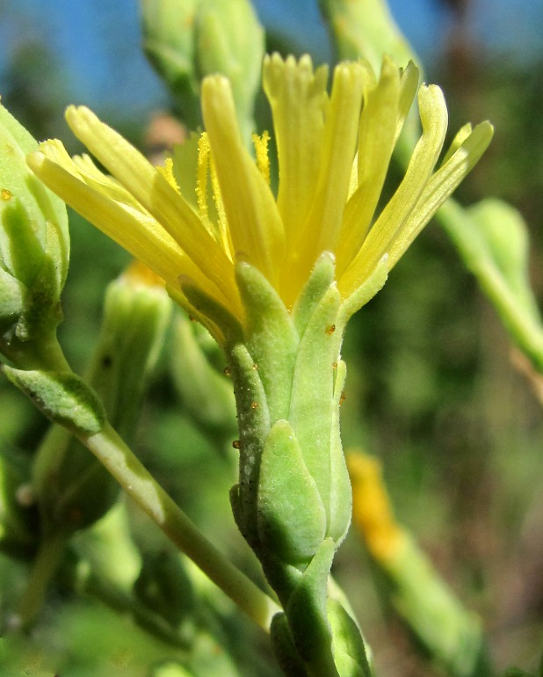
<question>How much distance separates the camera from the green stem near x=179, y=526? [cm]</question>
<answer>In this image, the depth of the green stem near x=179, y=526 is roughly 4 cm.</answer>
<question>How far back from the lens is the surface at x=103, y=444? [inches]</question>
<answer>The camera is separated from the surface at x=103, y=444 by 2 in.</answer>
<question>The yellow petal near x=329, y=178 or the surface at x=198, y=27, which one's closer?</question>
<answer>Depth-wise, of the surface at x=198, y=27 and the yellow petal near x=329, y=178, the nearer is the yellow petal near x=329, y=178.</answer>
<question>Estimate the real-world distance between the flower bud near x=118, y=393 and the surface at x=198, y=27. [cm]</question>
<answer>The Euclidean distance from the flower bud near x=118, y=393 to the surface at x=198, y=27 measures 2 cm.</answer>
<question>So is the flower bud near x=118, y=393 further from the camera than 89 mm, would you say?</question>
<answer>Nope</answer>
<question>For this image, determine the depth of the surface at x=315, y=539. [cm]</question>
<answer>The surface at x=315, y=539 appears at a camera distance of 4 cm.</answer>
